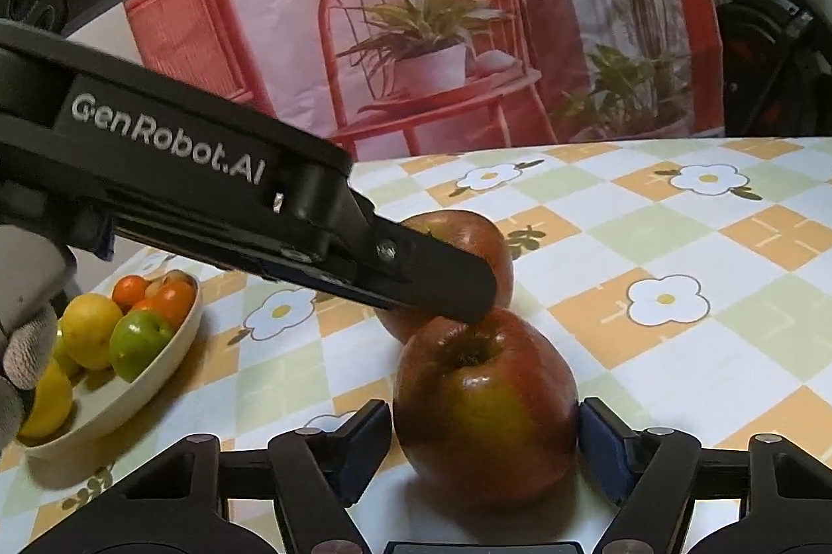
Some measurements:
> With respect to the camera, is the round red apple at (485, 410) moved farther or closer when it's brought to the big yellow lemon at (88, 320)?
Farther
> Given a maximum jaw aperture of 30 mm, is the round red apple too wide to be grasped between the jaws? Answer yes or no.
Yes
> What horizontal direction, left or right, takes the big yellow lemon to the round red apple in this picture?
Right
